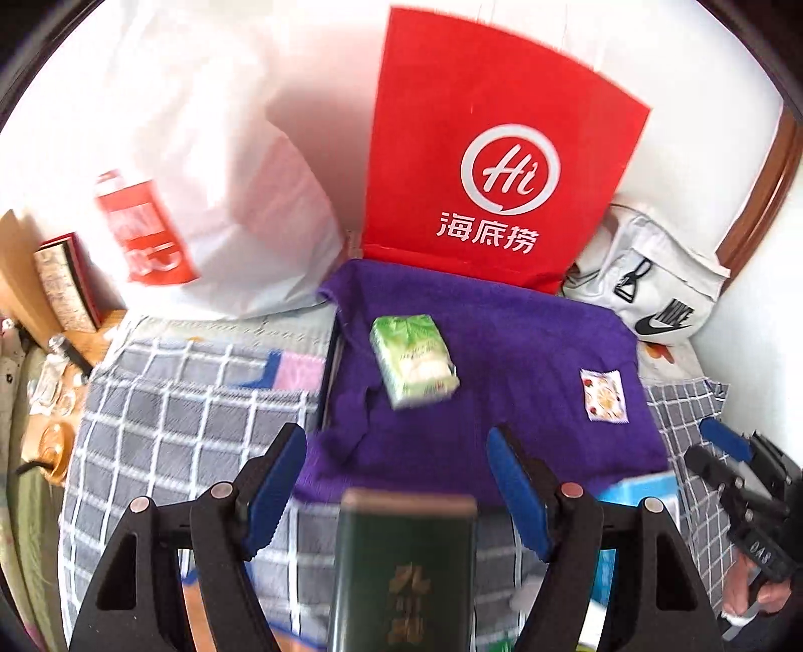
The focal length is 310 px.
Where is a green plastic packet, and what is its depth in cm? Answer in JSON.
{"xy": [419, 374], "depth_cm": 23.4}
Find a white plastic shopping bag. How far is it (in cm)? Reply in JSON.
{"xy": [221, 222], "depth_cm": 15.3}
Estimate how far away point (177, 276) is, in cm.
17.9
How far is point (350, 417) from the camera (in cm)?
22.4
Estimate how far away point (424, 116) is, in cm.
17.5
